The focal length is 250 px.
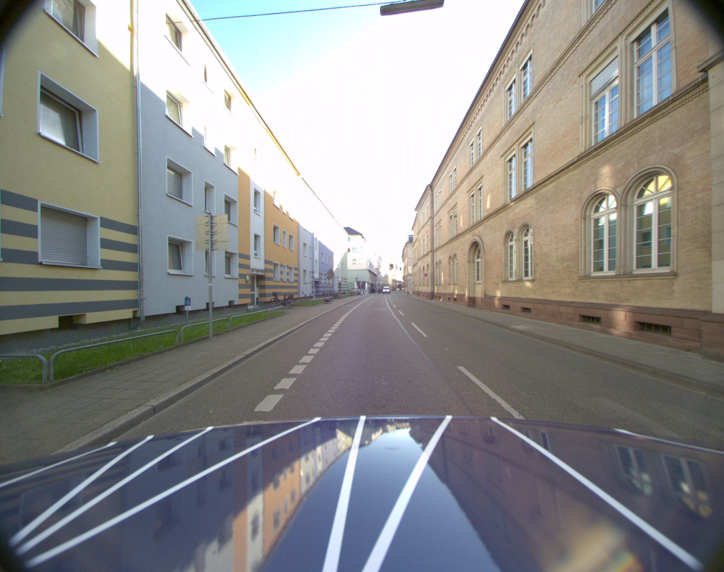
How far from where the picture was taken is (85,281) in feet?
20.9

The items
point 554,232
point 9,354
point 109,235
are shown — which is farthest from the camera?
point 554,232

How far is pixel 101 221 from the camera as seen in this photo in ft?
22.2

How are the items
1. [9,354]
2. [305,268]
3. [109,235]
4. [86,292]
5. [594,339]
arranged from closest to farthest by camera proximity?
[9,354] → [86,292] → [109,235] → [594,339] → [305,268]

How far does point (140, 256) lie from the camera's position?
25.7ft

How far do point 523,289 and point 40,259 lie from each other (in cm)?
1627

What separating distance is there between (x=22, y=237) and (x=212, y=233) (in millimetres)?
3353

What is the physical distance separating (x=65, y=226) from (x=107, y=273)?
4.43 feet

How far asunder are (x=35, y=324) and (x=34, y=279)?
3.08 feet

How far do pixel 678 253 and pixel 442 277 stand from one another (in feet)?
69.7

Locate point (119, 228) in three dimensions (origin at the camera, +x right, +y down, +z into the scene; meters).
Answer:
(-6.98, -1.71, 7.29)

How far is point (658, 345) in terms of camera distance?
6260 mm

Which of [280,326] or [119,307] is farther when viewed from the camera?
[280,326]

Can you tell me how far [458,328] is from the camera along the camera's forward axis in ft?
34.7

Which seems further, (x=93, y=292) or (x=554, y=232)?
(x=554, y=232)

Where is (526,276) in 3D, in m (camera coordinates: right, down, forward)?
(8.06, -0.59, 12.53)

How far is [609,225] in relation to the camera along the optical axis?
312 inches

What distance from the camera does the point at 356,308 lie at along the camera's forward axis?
19.6m

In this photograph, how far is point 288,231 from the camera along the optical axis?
69.5 ft

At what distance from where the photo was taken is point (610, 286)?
25.1 feet

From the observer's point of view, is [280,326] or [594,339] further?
[280,326]

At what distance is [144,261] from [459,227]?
20861 millimetres

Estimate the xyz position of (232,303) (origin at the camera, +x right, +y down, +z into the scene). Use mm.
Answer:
(-6790, 756, 13157)
